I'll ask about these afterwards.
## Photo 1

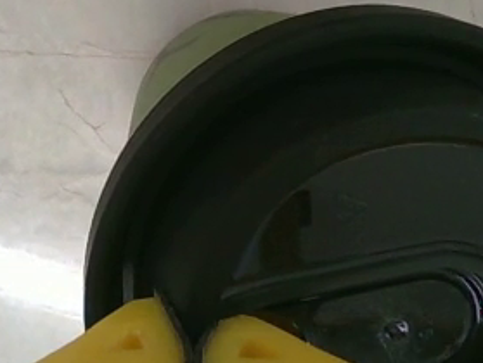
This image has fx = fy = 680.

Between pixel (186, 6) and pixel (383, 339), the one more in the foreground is pixel (383, 339).
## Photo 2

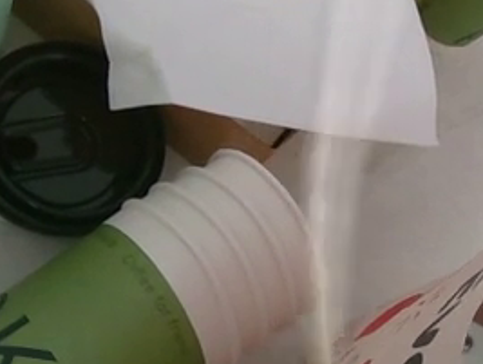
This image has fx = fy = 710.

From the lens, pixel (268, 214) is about 12 inches away.
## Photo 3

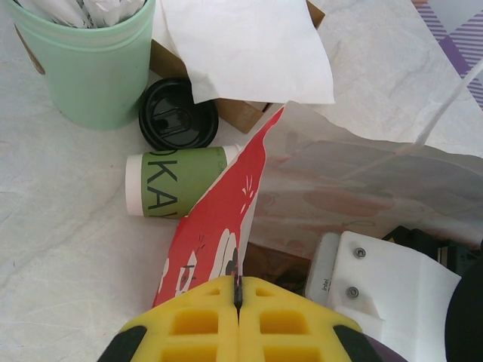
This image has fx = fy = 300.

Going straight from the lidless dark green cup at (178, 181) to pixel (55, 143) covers 6 inches.
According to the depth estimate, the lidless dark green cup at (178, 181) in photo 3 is 11 inches from the camera.
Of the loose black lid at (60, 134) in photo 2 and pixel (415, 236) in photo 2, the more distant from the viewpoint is pixel (415, 236) in photo 2.
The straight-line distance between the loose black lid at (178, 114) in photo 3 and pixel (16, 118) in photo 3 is 7 inches.
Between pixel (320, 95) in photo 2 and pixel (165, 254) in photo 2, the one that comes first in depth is pixel (165, 254) in photo 2.
